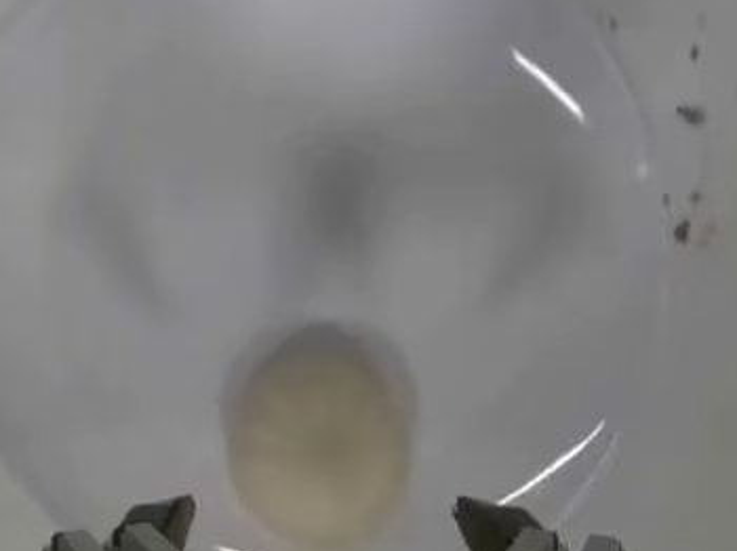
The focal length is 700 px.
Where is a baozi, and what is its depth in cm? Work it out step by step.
Location: (319, 432)
Endpoints: (254, 514), (390, 365)
Size in the image = sqrt((390 - 254)^2 + (514 - 365)^2) = 202 px
Actual size ≈ 9.4 cm
Depth = focal length * actual size / size in the image = 700 * 9.4 / 202 = 32.6 cm
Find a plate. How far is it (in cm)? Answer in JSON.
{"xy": [97, 232], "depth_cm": 30.7}
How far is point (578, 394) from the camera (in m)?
0.333
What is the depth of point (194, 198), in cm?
31.2
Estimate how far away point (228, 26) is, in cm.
30.1
